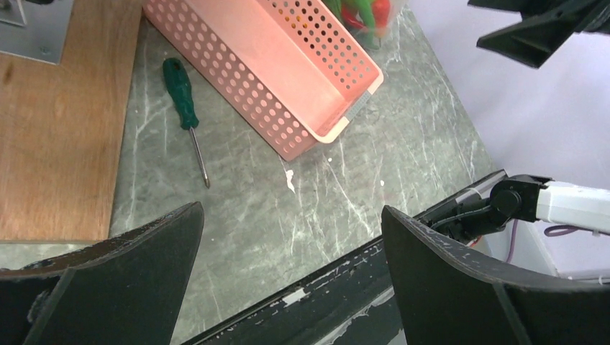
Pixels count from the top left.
Query: I need to know which is nearer the camera, the surface at (x=82, y=237) or the surface at (x=285, y=121).
a: the surface at (x=82, y=237) b: the surface at (x=285, y=121)
Result: a
Query: Range to the surface at (x=175, y=134)?
a: 14.1 in b: 29.2 in
Result: a
Query: Quick check: how far is the surface at (x=285, y=121) from the surface at (x=258, y=35)?
a: 16.6 in b: 35.1 in c: 7.9 in
Result: c
Query: For this image, is the camera closer to the surface at (x=434, y=318) or not, when compared with the surface at (x=55, y=118)?
a: Yes b: No
Result: a
Query: Tell me how far into the scene the surface at (x=258, y=35) sits, measured from the camera.
a: 19.1 in b: 12.0 in
Result: a
